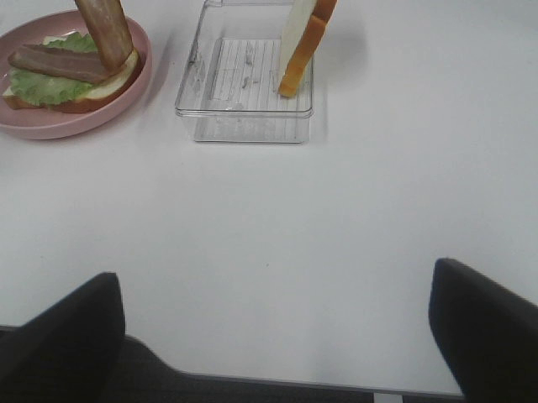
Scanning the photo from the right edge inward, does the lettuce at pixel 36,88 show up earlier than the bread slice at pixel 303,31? no
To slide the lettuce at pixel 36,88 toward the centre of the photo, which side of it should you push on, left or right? left
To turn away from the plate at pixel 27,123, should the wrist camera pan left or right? right
